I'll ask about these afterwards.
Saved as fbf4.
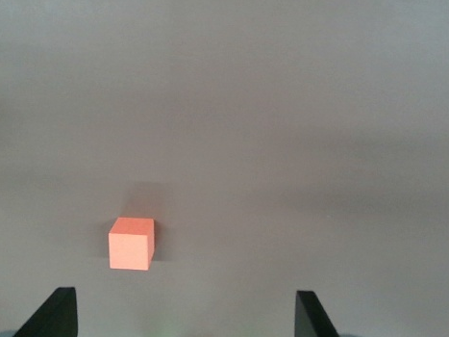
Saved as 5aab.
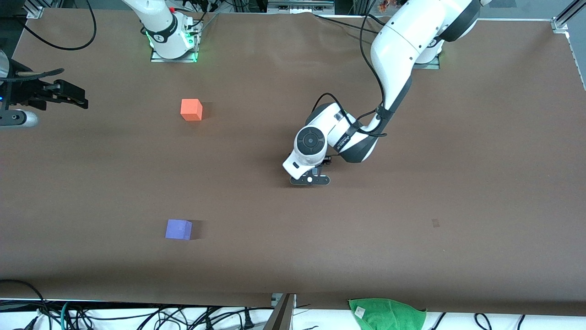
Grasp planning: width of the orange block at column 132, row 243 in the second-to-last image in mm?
About 74 millimetres.

